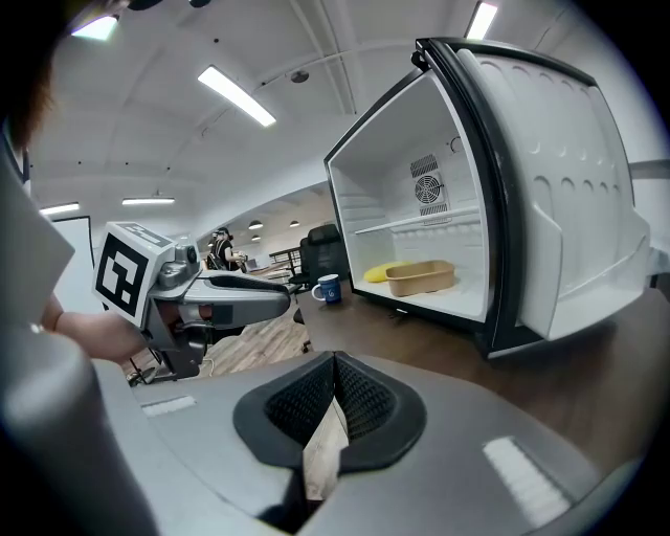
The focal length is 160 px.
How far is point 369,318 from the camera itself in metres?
0.405

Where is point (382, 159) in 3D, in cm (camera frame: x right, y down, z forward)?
(15.0, -35.4, 44.4)

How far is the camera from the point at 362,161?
447mm

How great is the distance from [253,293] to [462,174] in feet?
1.707

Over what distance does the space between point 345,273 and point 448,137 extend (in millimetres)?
1264

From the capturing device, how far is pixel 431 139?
32.6 cm

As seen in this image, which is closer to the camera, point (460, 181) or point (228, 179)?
point (460, 181)

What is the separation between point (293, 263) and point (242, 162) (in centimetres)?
256.7

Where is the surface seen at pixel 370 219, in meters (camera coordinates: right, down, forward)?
(0.118, -0.173, 0.535)

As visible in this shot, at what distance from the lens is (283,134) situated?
249.8cm

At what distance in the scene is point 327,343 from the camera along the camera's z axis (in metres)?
0.340

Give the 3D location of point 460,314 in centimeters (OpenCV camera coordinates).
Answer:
(22.2, 8.2, 23.6)

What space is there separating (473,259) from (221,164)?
456.3 centimetres

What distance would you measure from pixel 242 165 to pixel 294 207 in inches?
64.32

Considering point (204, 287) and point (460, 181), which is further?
point (460, 181)

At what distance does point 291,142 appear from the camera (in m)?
2.578

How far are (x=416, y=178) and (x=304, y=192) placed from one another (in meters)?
3.184

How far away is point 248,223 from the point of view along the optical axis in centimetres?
433.8

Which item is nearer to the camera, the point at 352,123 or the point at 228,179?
the point at 352,123

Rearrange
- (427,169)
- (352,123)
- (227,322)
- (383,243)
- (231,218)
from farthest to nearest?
(231,218), (352,123), (383,243), (427,169), (227,322)

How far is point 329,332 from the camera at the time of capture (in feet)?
1.269

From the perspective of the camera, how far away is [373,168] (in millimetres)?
486

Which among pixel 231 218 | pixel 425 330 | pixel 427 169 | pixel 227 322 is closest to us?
pixel 227 322
